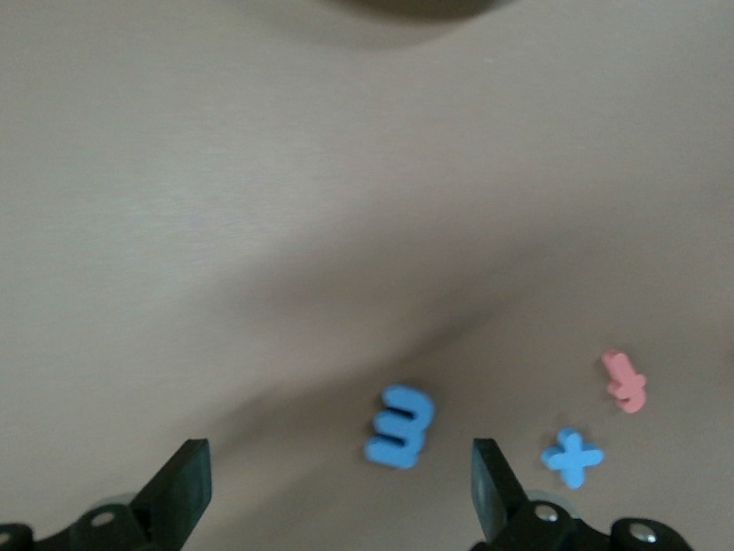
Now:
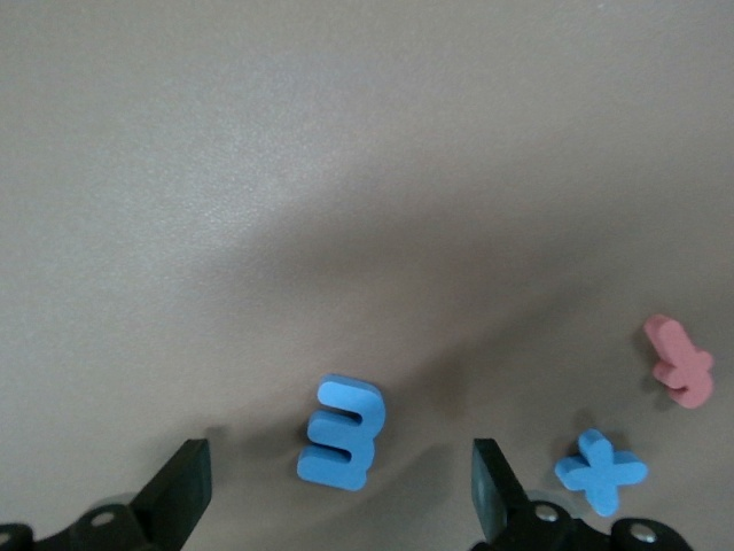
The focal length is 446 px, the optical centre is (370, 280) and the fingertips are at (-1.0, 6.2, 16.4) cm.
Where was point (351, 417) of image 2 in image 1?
[407, 415]
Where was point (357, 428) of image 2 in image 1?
[411, 423]
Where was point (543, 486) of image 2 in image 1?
[533, 469]
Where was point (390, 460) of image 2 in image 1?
[430, 447]
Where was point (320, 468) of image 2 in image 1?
[382, 452]
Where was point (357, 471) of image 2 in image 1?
[409, 453]
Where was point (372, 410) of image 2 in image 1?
[422, 409]
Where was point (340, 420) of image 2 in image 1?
[399, 417]
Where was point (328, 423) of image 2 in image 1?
[391, 418]
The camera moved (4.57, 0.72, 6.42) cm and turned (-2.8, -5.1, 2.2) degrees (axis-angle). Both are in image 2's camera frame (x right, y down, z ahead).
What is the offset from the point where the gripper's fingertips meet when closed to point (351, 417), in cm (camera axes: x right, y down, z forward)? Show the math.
Same point in image 1: (407, 415)
Lens distortion: small
Corrected for the turn = (407, 415) rotated by (2.8, 5.1, -2.2) degrees = (451, 391)
Disparity in x = 451 - 351 = 100 px
Pixels from centre = 451 - 370 = 81 px
Depth = (focal length * move right - pixels from centre * move ahead) / disparity = (446 * 4.57 - 81 * 6.42) / 100 = (2038.22 - 520.02) / 100 = 1518.2 / 100 = 15.2 cm
Right of the camera = (x - centre x) * depth / focal length = (351 - 370) * 15.2 / 446 = -0.6 cm
Down from the camera = (y - centre y) * depth / focal length = (417 - 280) * 15.2 / 446 = 4.7 cm
From the fingertips = (right, down, depth) - fingertips = (-0.6, 4.7, 15.2) - (-1.0, 6.2, 16.4) = (0.4, -1.5, -1.2) cm
Would the fingertips close on that exact spot? maybe
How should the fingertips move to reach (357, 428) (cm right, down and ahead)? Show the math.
Same point in image 1: (411, 423)
Lens distortion: small
Corrected for the turn = (411, 423) rotated by (2.8, 5.1, -2.2) degrees = (456, 399)
Disparity in x = 456 - 357 = 99 px
Pixels from centre = 456 - 370 = 86 px
Depth = (focal length * move right - pixels from centre * move ahead) / disparity = (446 * 4.57 - 86 * 6.42) / 99 = (2038.22 - 552.12) / 99 = 1486.1 / 99 = 15.0 cm
Right of the camera = (x - centre x) * depth / focal length = (357 - 370) * 15.0 / 446 = -0.4 cm
Down from the camera = (y - centre y) * depth / focal length = (428 - 280) * 15.0 / 446 = 5.0 cm
From the fingertips = (right, down, depth) - fingertips = (-0.4, 5.0, 15.0) - (-1.0, 6.2, 16.4) = (0.6, -1.2, -1.4) cm
Would the fingertips close on that exact spot? maybe
